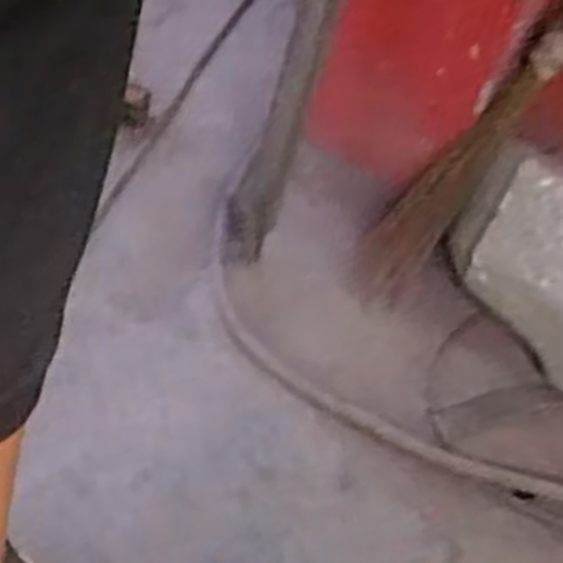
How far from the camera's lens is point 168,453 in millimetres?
1315

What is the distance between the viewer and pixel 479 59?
1240mm

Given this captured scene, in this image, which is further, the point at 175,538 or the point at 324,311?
the point at 324,311

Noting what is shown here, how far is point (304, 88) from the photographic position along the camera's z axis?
1.237 meters

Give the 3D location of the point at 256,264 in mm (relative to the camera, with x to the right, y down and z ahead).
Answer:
(-35, -23, 1459)

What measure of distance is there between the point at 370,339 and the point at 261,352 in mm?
140

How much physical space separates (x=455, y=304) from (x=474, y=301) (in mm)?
25

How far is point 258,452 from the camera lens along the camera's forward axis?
1.317m

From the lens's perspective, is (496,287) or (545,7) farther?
(496,287)

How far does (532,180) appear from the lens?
4.144 feet

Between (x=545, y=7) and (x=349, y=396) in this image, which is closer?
(x=545, y=7)

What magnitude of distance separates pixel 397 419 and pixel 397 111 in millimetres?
376

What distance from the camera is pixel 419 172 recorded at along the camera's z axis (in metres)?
1.333

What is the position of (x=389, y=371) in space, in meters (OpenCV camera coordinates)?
(0.135, 0.114, 1.378)

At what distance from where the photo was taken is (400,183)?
4.405ft

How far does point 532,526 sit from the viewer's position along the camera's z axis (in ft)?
4.241

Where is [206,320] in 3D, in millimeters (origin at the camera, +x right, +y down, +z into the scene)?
(-98, 52, 1419)

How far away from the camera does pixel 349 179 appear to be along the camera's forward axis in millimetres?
1380

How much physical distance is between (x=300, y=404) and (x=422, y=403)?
5.95 inches

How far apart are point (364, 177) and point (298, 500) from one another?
0.405m

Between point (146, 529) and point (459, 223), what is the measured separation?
524mm
